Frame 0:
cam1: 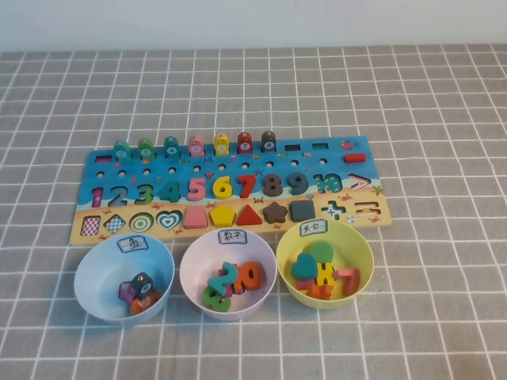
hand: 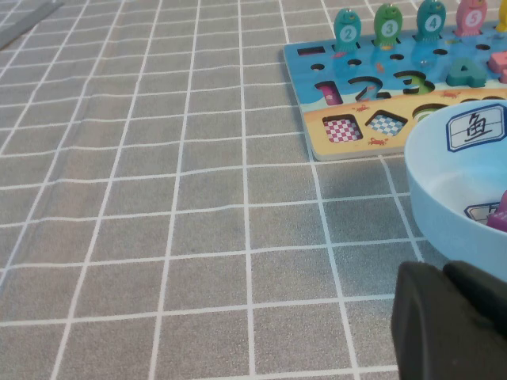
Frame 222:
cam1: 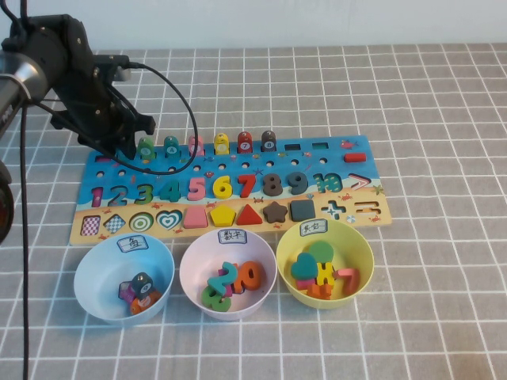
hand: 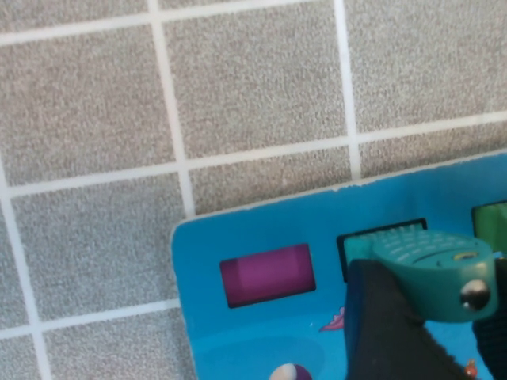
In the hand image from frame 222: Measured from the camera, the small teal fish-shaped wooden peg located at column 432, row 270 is one hundred millimetres away.
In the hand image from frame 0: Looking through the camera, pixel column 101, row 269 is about two hundred seventy-nine millimetres away.
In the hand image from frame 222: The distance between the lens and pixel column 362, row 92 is one hundred thirty-five millimetres.
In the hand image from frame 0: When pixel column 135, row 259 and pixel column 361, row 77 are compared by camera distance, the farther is pixel column 361, row 77.
